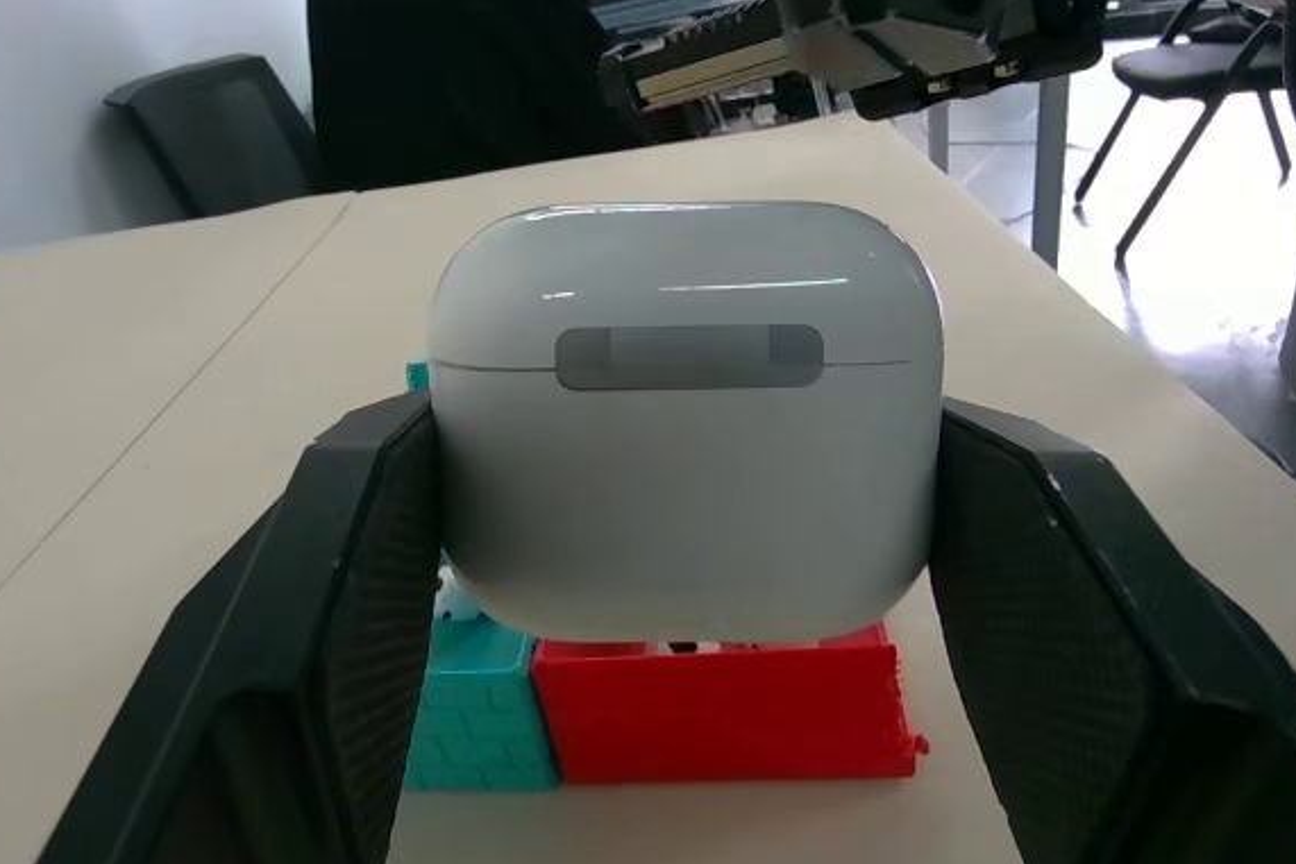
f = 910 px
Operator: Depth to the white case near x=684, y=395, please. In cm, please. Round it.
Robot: 8 cm
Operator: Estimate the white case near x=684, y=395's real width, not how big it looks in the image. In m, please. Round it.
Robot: 0.05 m
